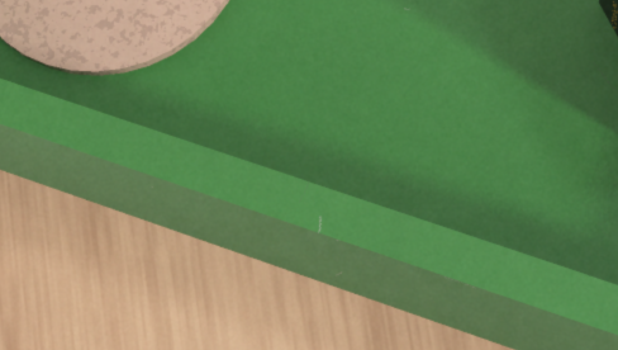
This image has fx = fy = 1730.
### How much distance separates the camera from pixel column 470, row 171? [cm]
54.9

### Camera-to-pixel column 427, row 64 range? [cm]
56.1

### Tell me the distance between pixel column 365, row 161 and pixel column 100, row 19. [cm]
10.3

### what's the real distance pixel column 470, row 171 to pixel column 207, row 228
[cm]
8.6

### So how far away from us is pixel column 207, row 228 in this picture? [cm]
53.4

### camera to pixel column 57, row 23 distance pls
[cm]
57.9

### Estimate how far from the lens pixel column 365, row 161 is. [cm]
55.5

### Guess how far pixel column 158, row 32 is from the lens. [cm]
57.3

